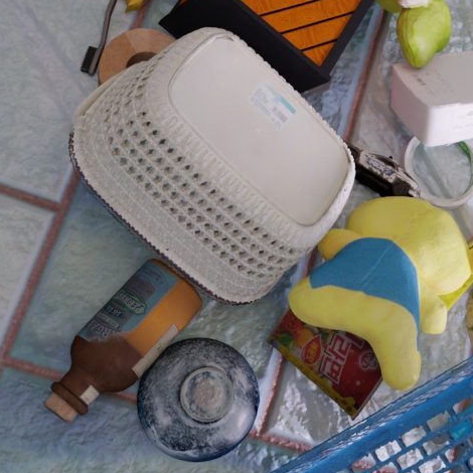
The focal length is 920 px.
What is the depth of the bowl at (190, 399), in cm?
84.5
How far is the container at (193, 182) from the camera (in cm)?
84.7
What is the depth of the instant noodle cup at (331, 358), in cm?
88.3
